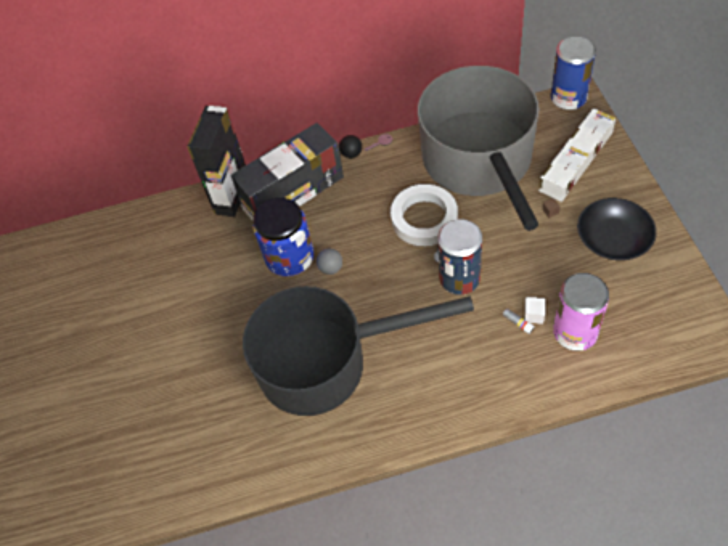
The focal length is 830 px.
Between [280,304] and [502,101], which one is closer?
[280,304]

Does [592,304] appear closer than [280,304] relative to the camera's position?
Yes

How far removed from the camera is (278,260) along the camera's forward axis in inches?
52.47

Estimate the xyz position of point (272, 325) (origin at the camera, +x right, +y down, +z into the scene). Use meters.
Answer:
(-0.142, 0.081, 1.296)

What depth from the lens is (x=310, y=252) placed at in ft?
4.49

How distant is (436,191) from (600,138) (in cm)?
29.6

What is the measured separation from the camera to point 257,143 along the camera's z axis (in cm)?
196.7

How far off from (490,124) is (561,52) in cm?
17.6

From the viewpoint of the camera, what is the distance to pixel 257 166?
138.5cm

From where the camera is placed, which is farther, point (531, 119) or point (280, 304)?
point (531, 119)

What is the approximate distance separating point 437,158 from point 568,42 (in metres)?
0.32

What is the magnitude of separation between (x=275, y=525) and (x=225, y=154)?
103.3cm

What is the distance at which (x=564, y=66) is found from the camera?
142.9 centimetres

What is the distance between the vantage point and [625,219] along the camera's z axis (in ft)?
4.49

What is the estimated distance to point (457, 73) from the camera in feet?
4.72

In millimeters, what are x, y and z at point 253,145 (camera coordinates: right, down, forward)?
(-264, -304, 1968)

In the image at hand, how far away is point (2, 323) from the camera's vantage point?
137.9 cm
